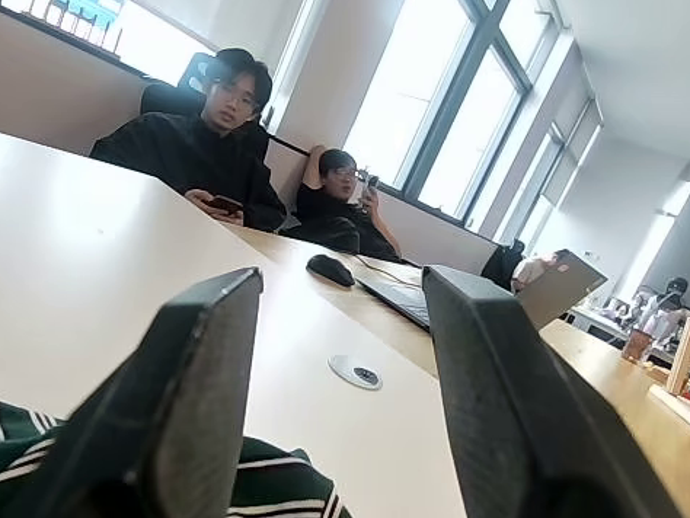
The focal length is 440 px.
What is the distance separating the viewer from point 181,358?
0.063 meters

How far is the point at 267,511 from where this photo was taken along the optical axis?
0.189 meters

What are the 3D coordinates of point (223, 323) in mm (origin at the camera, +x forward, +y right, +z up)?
(75, -21, -11)

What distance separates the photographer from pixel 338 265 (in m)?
0.892

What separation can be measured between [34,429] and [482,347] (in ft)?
0.756

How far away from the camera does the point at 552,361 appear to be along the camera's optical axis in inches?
2.58

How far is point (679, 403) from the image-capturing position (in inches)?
45.25

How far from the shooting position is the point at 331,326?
0.554 meters

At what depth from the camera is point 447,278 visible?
0.087m

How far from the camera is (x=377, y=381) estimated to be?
45.5 centimetres

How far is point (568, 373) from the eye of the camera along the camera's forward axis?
2.54 inches

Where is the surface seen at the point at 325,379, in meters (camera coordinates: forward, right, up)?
(0.411, -0.018, -0.113)

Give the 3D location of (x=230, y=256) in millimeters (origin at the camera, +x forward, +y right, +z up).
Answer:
(647, -169, 3)
